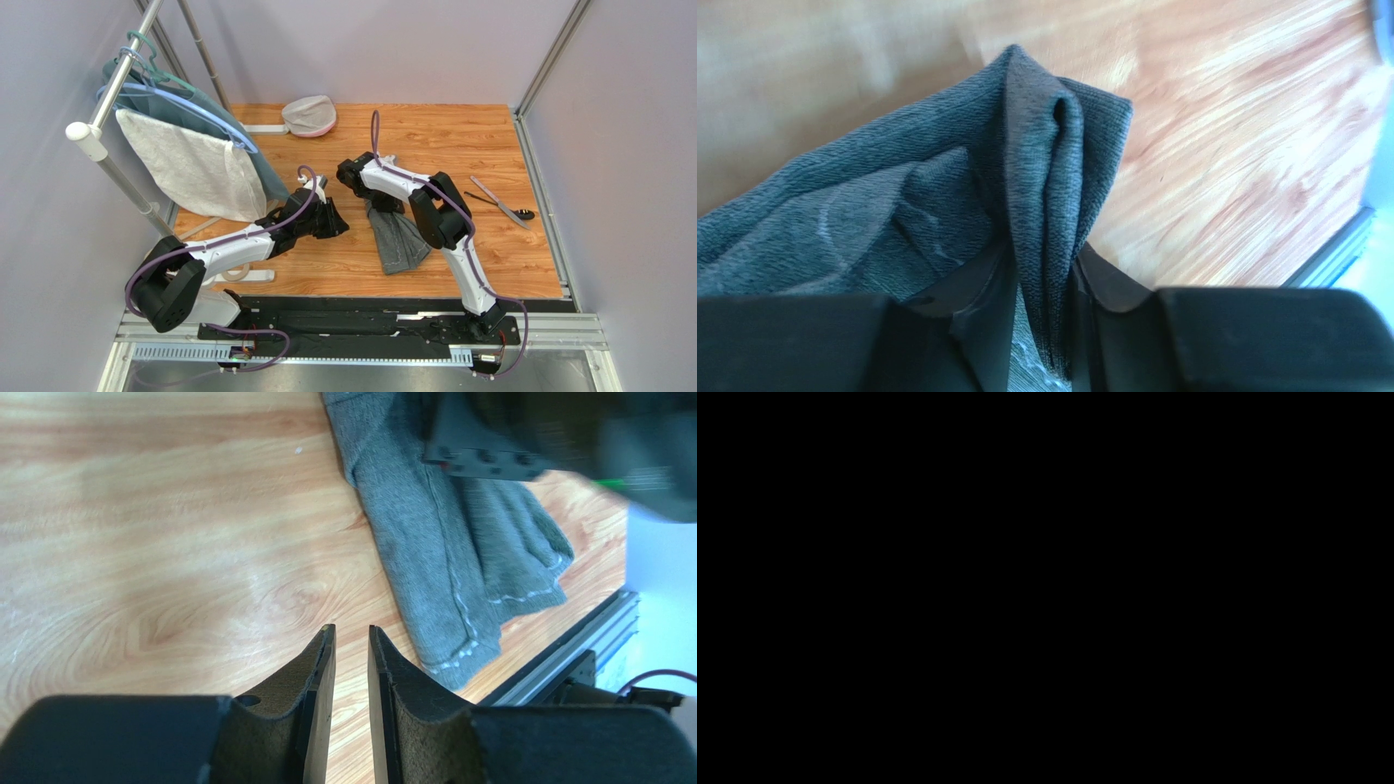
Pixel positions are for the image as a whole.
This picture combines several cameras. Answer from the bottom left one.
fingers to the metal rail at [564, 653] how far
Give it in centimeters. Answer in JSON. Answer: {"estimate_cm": 42.0}
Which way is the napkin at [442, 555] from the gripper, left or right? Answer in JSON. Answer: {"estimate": "right"}
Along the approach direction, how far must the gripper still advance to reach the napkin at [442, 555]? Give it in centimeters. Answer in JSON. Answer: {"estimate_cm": 11.9}
